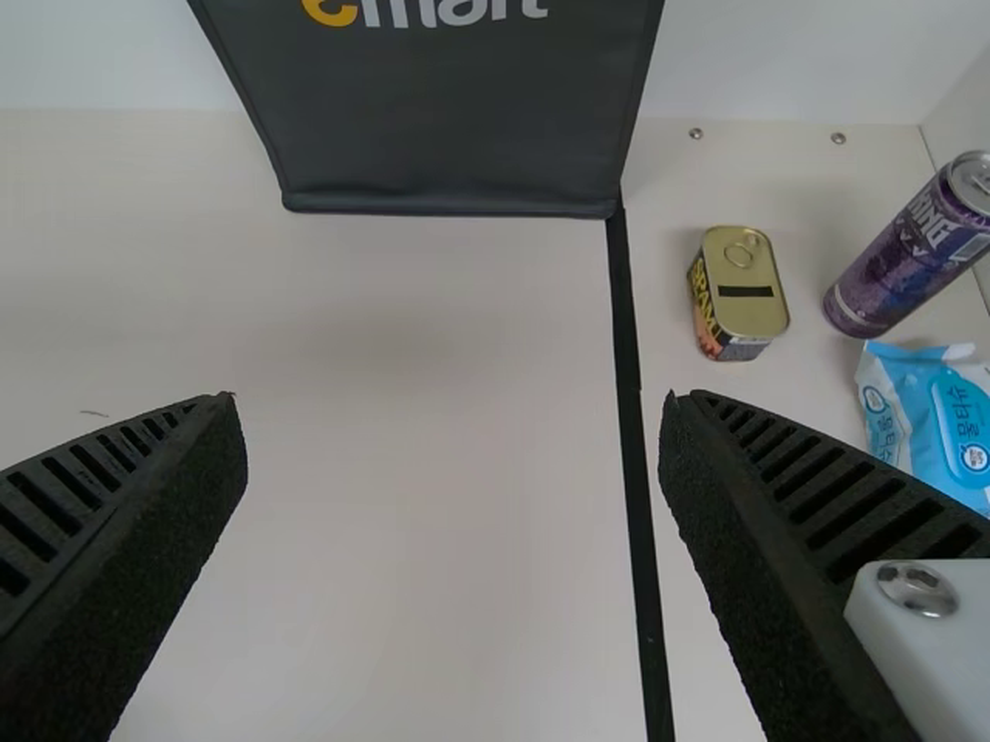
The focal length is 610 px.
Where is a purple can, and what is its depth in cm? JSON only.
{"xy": [907, 265], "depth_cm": 41.9}
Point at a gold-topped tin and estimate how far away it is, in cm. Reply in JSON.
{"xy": [747, 291], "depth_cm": 46.5}
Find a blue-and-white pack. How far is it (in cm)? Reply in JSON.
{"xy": [945, 421], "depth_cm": 40.5}
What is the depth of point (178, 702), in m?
0.377
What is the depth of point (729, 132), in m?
0.592
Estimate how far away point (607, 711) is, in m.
0.378
